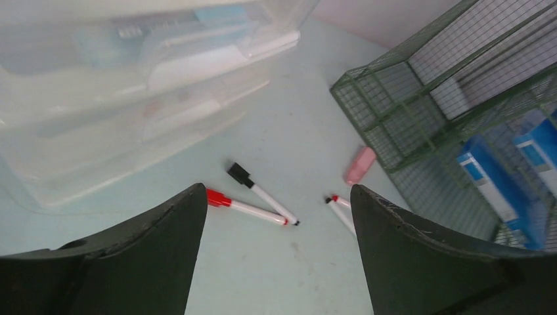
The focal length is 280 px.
Could you estimate how far pixel x=181, y=145 is from the camera? Give it in inches. Digits only. -> 12.3
Is pixel x=142, y=207 set back farther from the camera than pixel x=381, y=157? -> Nope.
distance from camera to pixel x=458, y=115? Give it in inches. Digits only. -> 25.6
If you stretched a string from pixel x=458, y=115 straight to pixel x=107, y=291, how long would it be? Give it in inches. Digits only. -> 29.6
I need the actual distance from pixel x=181, y=145 to pixel x=381, y=157, not the on-screen one. Give it in inches. Digits only. -> 12.6
What's the range from the camera to pixel x=155, y=191? Give it in inches. Digits only. -> 11.0
i need the depth for pixel x=43, y=203
Give it in inches. Digits only. -> 9.1
